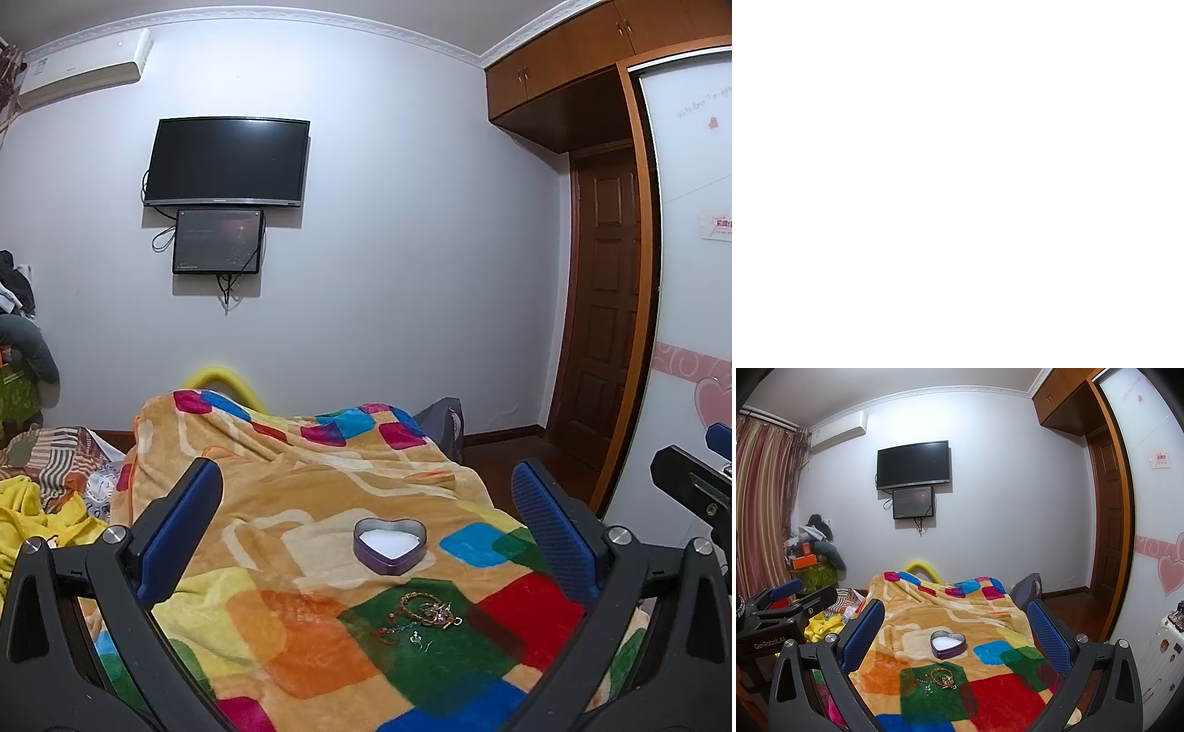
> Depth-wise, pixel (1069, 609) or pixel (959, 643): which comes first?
Pixel (959, 643).
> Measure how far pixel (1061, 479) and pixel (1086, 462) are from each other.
About 0.6 m.
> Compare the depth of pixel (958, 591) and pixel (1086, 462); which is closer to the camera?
Pixel (958, 591).
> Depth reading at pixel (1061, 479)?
About 1.5 m.
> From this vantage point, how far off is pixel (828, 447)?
About 1.4 m.
